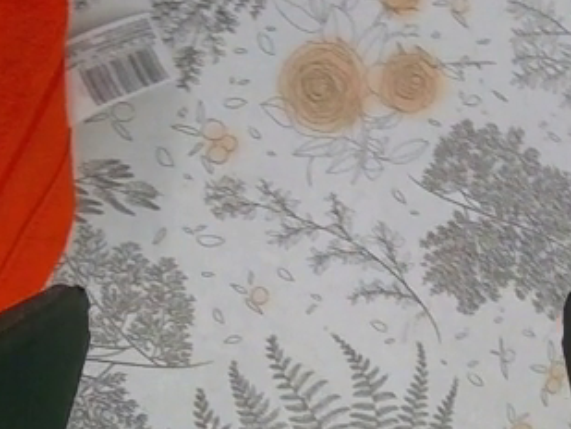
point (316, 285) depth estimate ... 35cm
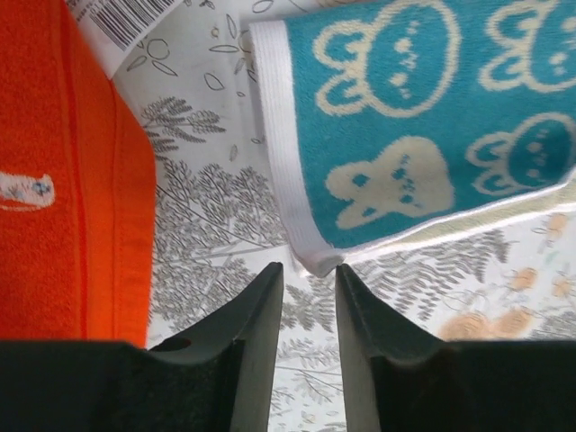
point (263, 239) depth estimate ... 20cm
